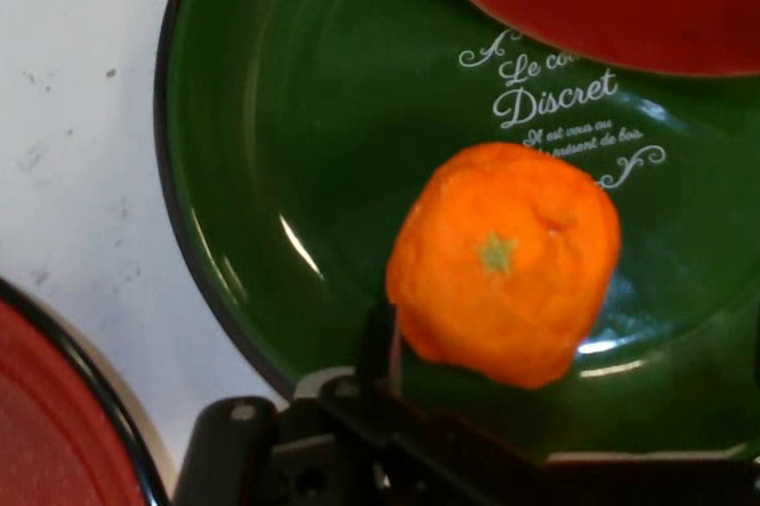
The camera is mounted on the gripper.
Question: need width of the orange
(a) 7 millimeters
(b) 27 millimeters
(c) 14 millimeters
(d) 52 millimeters
Answer: d

Question: Of the two, the green plate and the orange, which one is farther back?
(a) the orange
(b) the green plate
Answer: b

